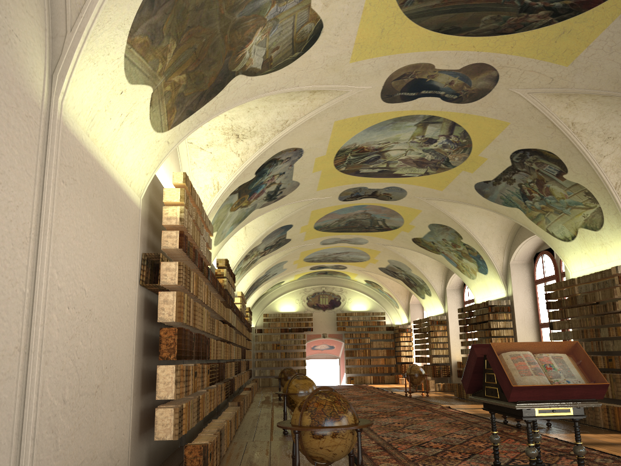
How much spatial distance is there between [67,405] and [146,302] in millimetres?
3647

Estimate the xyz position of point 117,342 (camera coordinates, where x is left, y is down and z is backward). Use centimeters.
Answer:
(242, 124, -677)

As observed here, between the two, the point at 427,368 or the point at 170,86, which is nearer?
the point at 170,86

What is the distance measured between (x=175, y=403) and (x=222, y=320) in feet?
23.9

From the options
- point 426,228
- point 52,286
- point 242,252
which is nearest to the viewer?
point 52,286

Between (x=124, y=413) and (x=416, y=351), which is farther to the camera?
(x=416, y=351)

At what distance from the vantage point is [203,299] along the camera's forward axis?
10.8 meters

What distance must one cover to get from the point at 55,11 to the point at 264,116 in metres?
6.63

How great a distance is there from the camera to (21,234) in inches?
173

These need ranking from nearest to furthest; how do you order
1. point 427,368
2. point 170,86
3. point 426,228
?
point 170,86
point 426,228
point 427,368

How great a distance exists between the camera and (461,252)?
2254cm

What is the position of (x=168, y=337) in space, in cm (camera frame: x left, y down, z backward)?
(213, 140, -808)

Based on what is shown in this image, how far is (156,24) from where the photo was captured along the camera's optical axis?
596 cm

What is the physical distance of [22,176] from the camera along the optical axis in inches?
174

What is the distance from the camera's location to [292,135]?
12292 mm

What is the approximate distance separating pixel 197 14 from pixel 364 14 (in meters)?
3.24

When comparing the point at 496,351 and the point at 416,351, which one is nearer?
the point at 496,351

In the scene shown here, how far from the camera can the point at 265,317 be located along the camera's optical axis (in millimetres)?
37486

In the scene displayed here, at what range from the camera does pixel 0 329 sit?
403cm

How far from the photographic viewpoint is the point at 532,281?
2080 cm

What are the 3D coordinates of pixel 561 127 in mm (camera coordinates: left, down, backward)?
(-5734, -2659, -12264)

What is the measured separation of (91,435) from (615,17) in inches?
388

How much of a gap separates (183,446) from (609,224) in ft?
38.8
